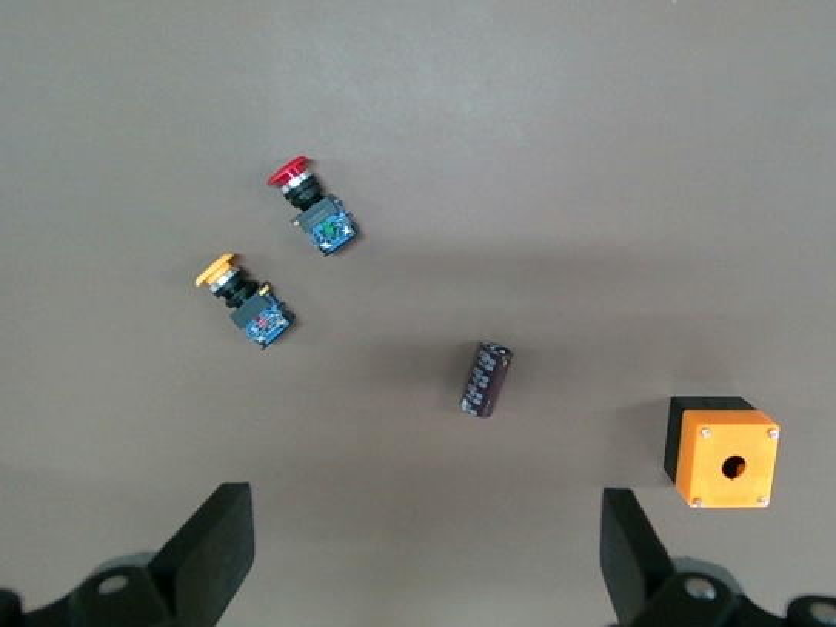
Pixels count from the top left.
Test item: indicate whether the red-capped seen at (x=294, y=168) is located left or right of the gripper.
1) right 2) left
2
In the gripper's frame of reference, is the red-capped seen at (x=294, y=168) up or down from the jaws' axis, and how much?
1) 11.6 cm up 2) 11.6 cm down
1
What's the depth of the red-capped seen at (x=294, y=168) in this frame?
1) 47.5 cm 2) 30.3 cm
1
